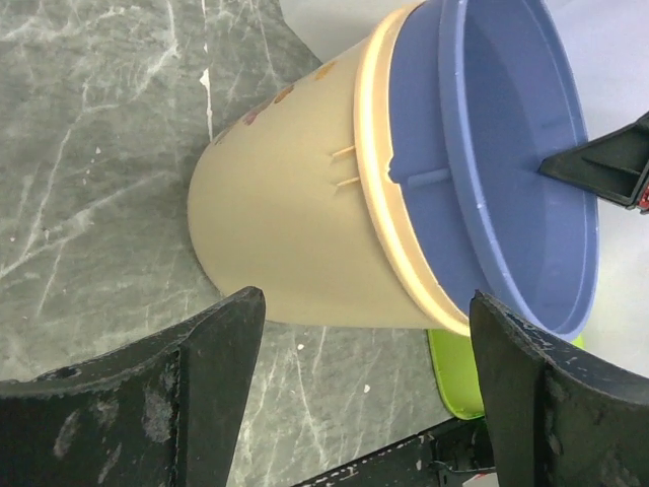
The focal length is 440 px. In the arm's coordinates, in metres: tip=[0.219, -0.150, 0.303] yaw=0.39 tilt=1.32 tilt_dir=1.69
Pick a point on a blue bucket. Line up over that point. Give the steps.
Blue bucket: pixel (485, 114)
Where the gripper would land: (110, 347)
Offset right in the picture: about 0.196 m
Offset up in the picture: about 0.203 m
Picture right, in the arm's axes = (cos(yaw), sin(yaw)) = (cos(0.39), sin(0.39)) = (0.925, 0.380)
Picture up, in the arm's axes = (-sin(yaw), cos(yaw)) = (-0.380, 0.925)
Move = offset right * picture right + offset up * picture up = 0.196 * (0.925, 0.380) + 0.203 * (-0.380, 0.925) = (0.104, 0.262) m
New position = tip + move = (0.219, -0.150) + (0.104, 0.262) = (0.323, 0.112) m
Distance to move = sqrt(0.104^2 + 0.262^2) = 0.282 m
Lined up already (within 0.02 m)? 0.282 >= 0.02, so no
